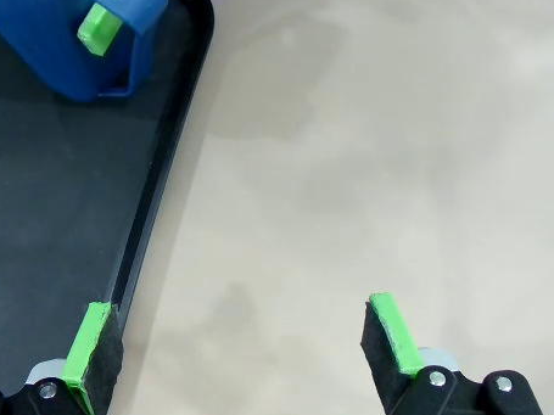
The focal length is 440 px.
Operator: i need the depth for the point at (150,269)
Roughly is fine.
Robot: 24 cm
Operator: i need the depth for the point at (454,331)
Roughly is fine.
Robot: 25 cm
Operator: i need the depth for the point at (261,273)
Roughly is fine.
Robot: 25 cm
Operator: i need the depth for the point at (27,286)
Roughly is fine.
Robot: 23 cm
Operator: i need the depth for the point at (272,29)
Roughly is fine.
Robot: 29 cm
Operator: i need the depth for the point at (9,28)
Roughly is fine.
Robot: 17 cm
